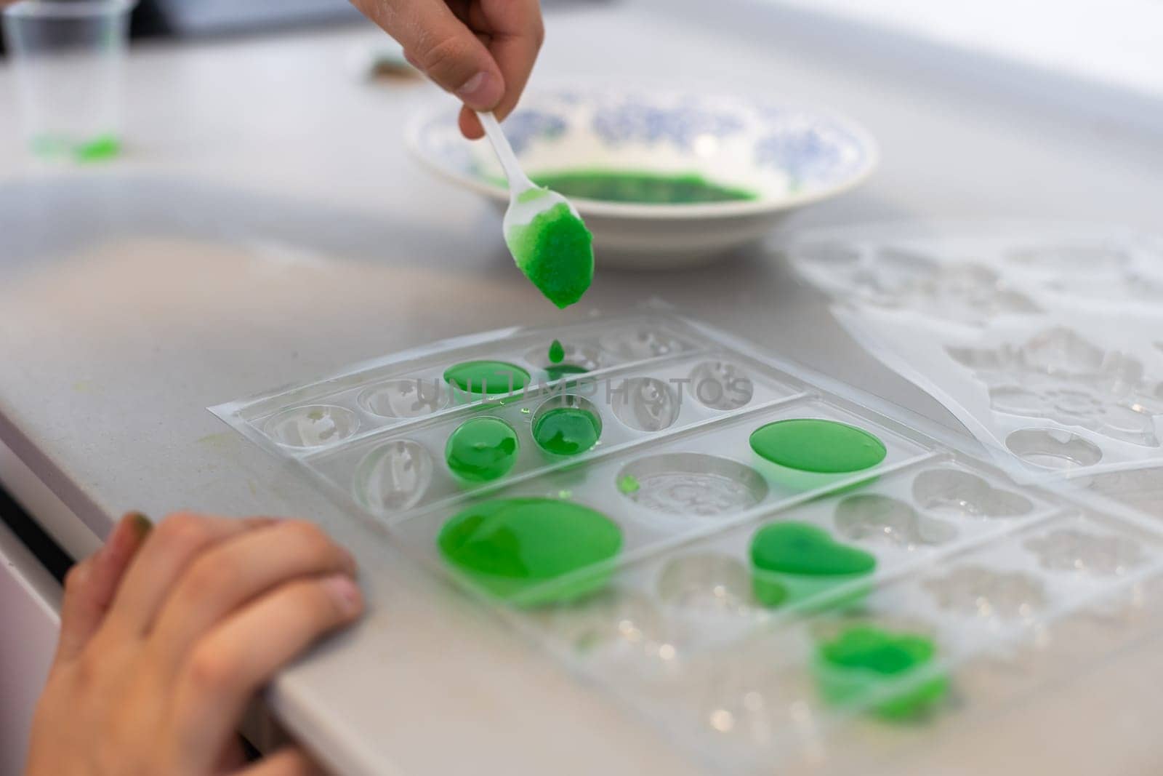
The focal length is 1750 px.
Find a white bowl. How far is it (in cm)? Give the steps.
Position in the image: (663, 147)
Edges: (408, 143), (869, 171)
Span in pixels = sqrt((869 - 408)^2 + (171 - 143)^2) = 462 px
True span: about 20.0 cm
Depth = focal length * true span / span in pixels = 1750 * 20.0 / 462 = 75.8 cm
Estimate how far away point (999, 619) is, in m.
0.481
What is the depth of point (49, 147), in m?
0.809
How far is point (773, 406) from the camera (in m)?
0.578
